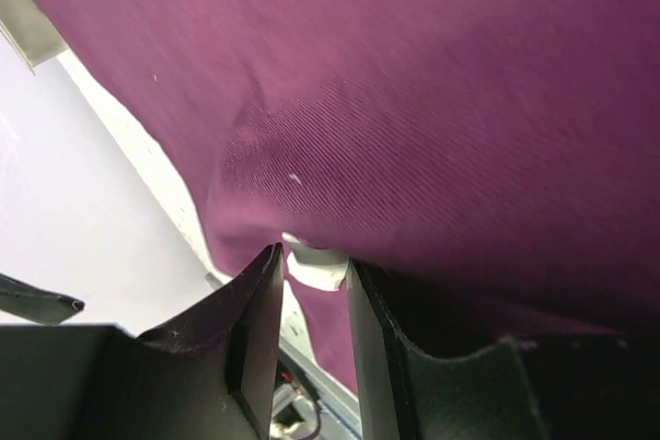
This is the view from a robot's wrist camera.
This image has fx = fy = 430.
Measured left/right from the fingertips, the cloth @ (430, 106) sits 2.2 cm right.
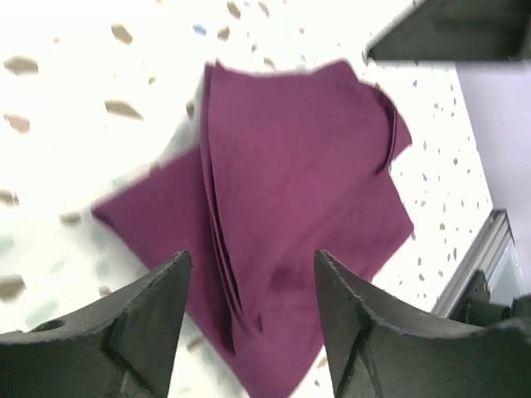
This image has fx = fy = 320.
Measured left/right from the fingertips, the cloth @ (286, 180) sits 2.2 cm right.
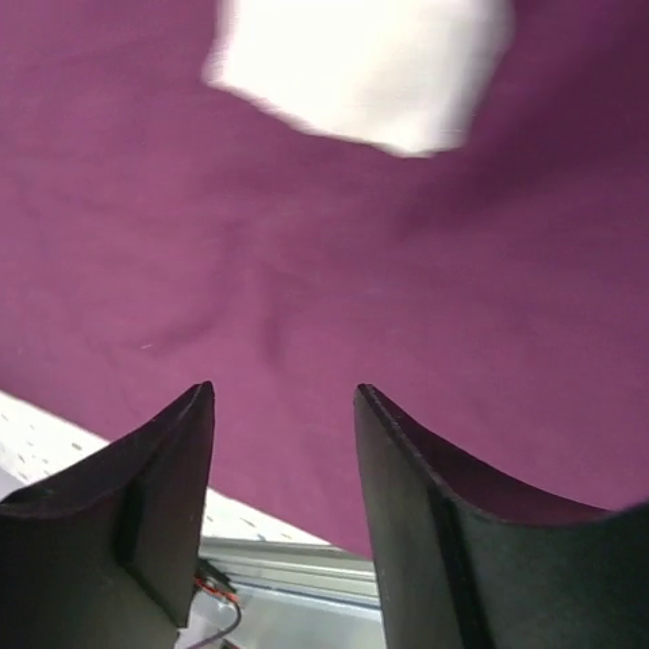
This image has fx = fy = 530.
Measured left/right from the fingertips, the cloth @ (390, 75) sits 2.8 cm right.
